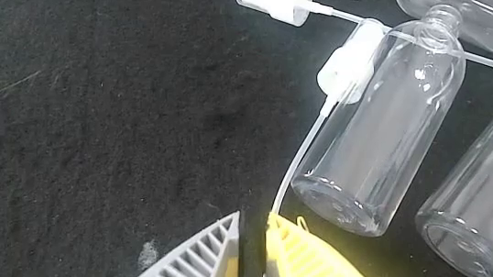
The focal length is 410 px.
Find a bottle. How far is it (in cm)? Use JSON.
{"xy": [353, 176], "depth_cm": 16.0}
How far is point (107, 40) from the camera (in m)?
0.272
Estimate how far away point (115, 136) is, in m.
0.232
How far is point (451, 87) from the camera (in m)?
0.184
